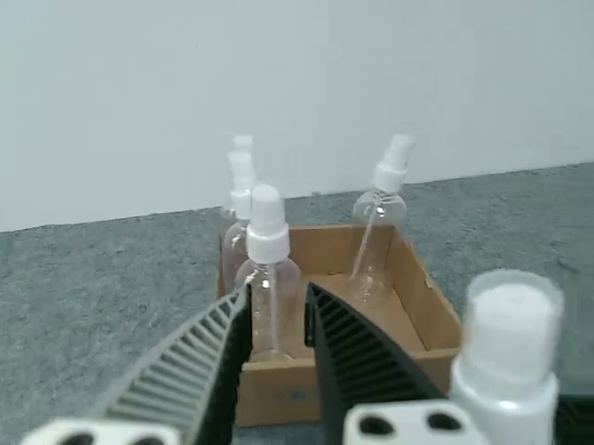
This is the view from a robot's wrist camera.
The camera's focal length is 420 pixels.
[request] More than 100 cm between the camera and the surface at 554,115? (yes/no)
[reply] no
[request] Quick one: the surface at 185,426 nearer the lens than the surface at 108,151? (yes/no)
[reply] yes
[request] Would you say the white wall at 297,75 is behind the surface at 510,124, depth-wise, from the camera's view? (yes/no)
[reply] no
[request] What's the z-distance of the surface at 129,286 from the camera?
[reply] 43.5 cm.
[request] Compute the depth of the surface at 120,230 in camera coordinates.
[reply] Its depth is about 51.5 cm.
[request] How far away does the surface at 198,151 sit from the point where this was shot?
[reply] Somewhere near 53.2 cm.
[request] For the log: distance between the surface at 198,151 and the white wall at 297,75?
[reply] Estimated: 15.5 cm.
